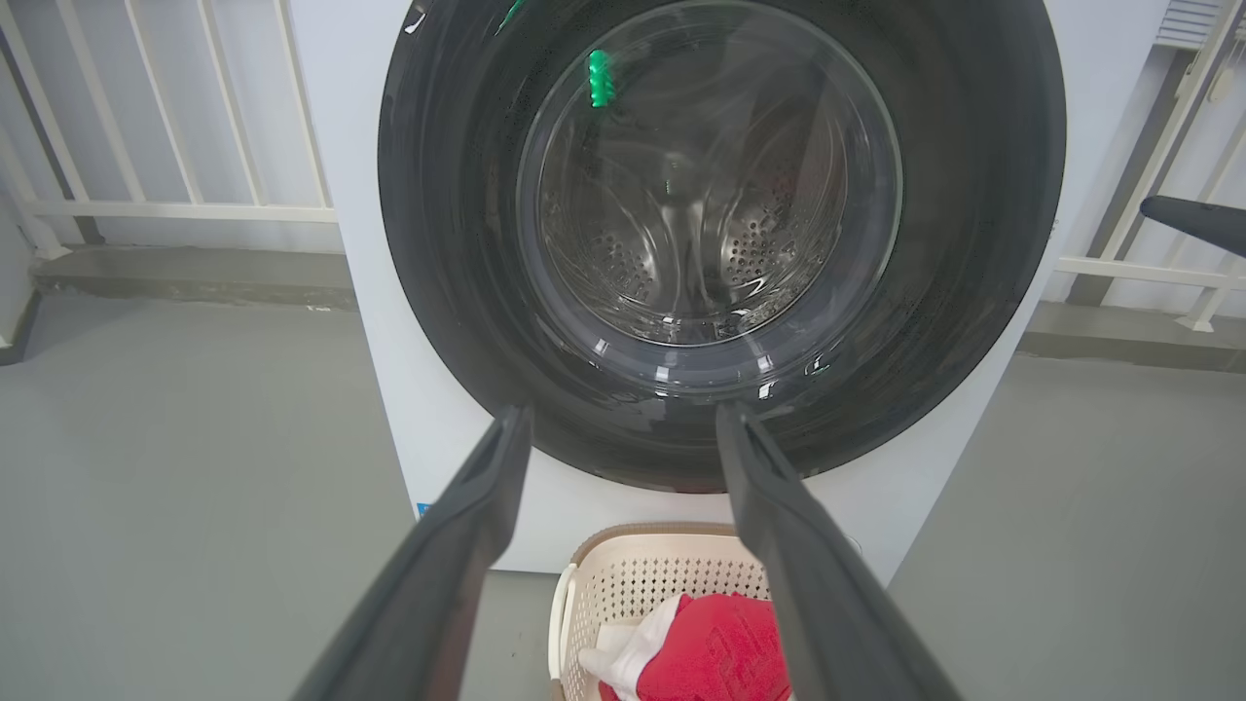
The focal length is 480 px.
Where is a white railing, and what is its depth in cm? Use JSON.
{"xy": [175, 209], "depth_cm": 126.5}
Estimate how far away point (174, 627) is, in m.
0.570
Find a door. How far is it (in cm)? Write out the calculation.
Pixel: (467, 242)
Endpoints: (389, 246), (1045, 246)
Apparent span = 1045 - 389 = 656 px
Actual span ≈ 49.5 cm
Distance from the camera = focal length · actual span / apparent span = 480 · 49.5 / 656 = 36.2 cm
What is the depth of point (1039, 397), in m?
1.132
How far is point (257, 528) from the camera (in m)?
0.709
